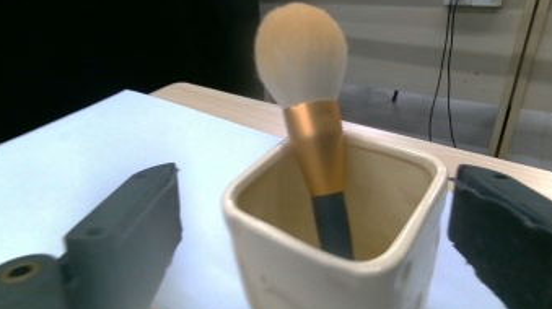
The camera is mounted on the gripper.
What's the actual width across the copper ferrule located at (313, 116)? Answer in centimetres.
2.4cm.
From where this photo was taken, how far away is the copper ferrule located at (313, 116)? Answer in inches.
6.7in.
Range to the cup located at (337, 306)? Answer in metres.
0.128m.
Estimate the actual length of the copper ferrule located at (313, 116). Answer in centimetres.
4.5cm.
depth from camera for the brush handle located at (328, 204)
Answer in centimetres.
17.2cm.
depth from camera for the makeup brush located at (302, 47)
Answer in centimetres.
16.1cm.
